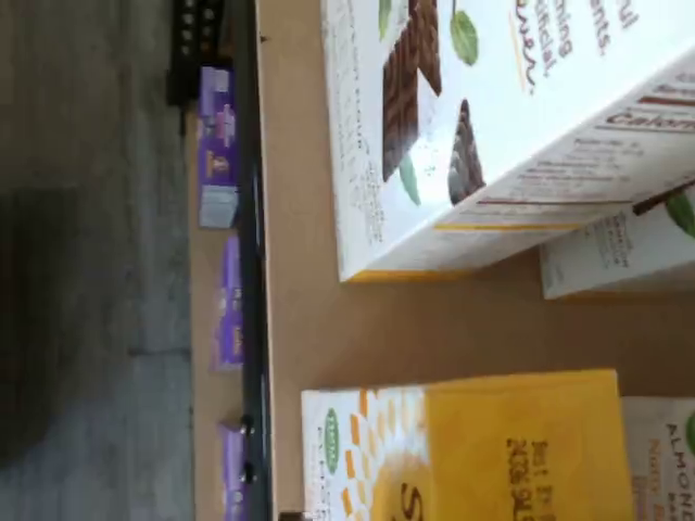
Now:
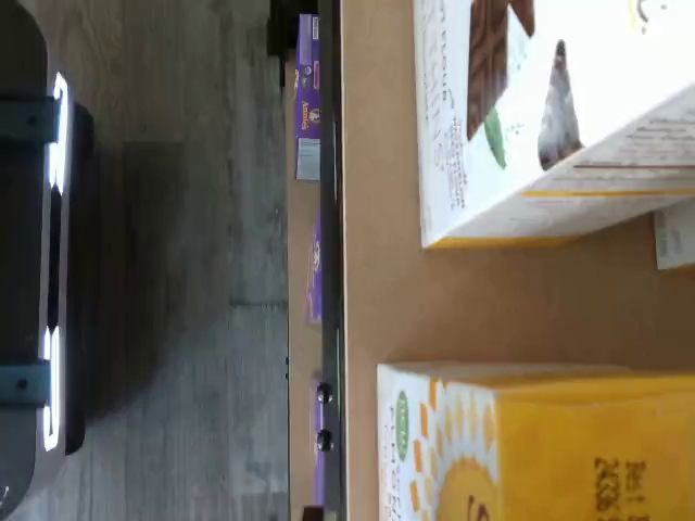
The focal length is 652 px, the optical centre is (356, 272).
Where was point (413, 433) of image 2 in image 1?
[343, 445]
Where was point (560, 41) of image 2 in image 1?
[464, 100]
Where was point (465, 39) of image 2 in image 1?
[378, 96]
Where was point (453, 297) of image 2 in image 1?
[370, 327]
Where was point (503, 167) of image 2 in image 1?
[417, 204]
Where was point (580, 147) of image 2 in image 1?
[483, 185]
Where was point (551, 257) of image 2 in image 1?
[454, 289]
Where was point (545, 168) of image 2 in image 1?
[454, 204]
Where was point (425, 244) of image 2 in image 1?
[343, 279]
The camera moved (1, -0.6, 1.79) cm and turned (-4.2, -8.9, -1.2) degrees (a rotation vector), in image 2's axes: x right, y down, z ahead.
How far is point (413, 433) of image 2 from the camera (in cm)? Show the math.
Same point in image 1: (343, 445)
Lens distortion: small
Corrected for the turn = (343, 445) rotated by (4.2, 8.9, 1.2) degrees = (441, 397)
Shift in y = 397 - 433 = -36 px
Pixels from centre = 397 - 272 = 125 px
Depth = (focal length * move down - pixels from centre * move ahead) / shift = (652 * (-0.6) - 125 * 1.79) / (-36) = (-391.2 - 223.75) / (-36) = -614.95 / (-36) = 17.1 cm
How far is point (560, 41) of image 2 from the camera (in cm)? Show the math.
Same point in image 1: (464, 100)
Lens distortion: small
Corrected for the turn = (464, 100) rotated by (4.2, 8.9, 1.2) degrees = (580, 43)
Shift in x = 580 - 560 = 20 px
Pixels from centre = 580 - 356 = 224 px
Depth = (focal length * move right - pixels from centre * move ahead) / shift = (652 * 1 - 224 * 1.79) / 20 = (652 - 400.96) / 20 = 251.04 / 20 = 12.6 cm
